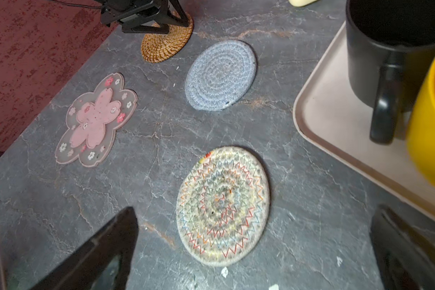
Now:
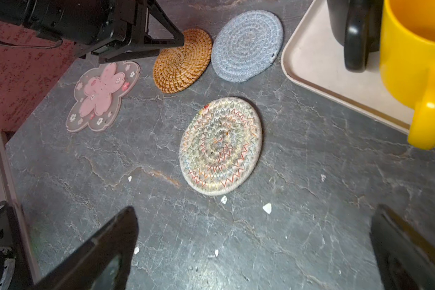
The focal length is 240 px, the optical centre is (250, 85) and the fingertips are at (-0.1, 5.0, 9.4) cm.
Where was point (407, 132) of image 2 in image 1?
out of view
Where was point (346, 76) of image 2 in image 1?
[367, 141]
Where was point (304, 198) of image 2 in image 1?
[317, 284]
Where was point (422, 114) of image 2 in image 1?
out of view
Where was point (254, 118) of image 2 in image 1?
[262, 177]
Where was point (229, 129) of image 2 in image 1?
[233, 186]
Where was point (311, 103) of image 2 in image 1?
[326, 166]
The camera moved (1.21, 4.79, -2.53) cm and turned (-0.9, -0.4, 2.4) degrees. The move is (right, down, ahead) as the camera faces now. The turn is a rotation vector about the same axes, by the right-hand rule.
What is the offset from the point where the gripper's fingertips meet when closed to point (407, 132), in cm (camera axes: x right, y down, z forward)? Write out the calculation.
Same point in image 1: out of view, so can't triangulate
Depth by eye: about 19.7 cm
Right of the camera: about 12.9 cm
Down from the camera: about 3.7 cm
Offset = (right, down, depth) - fingertips = (12.9, 3.7, 19.7) - (-0.1, 5.0, 9.4) = (13.0, -1.3, 10.3) cm
Between the fingers? no
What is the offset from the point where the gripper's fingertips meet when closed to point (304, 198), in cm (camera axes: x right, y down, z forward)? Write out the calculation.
Same point in image 1: (317, 284)
Lens distortion: small
Corrected for the turn = (317, 284) rotated by (0.9, 0.4, -2.4) degrees = (326, 275)
Shift in y = 275 - 198 = 77 px
Pixels from centre = 275 - 85 = 190 px
Depth = (focal length * move down - pixels from centre * move ahead) / shift = (240 * 4.79 - 190 * (-2.53)) / 77 = (1149.6 - (-480.7)) / 77 = 1630.3 / 77 = 21.2 cm
Right of the camera: about 4.8 cm
Down from the camera: about 9.4 cm
Offset = (right, down, depth) - fingertips = (4.8, 9.4, 21.2) - (-0.1, 5.0, 9.4) = (4.9, 4.4, 11.8) cm
Between the fingers? no
